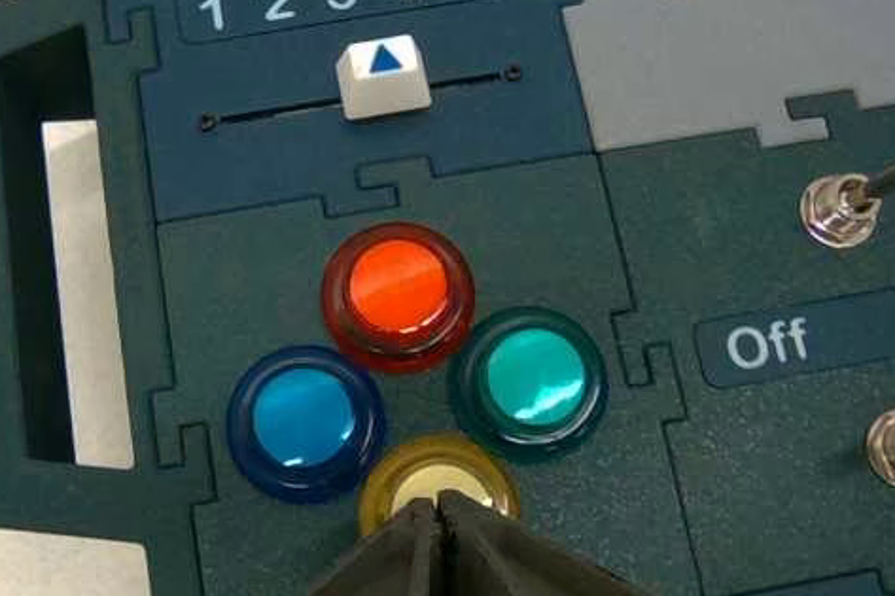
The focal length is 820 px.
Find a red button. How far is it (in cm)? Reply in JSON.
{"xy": [398, 280], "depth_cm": 16.8}
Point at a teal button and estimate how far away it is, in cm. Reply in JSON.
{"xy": [536, 383], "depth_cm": 16.4}
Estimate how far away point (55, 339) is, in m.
0.19
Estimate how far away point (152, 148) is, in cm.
18.2
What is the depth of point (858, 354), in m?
0.17
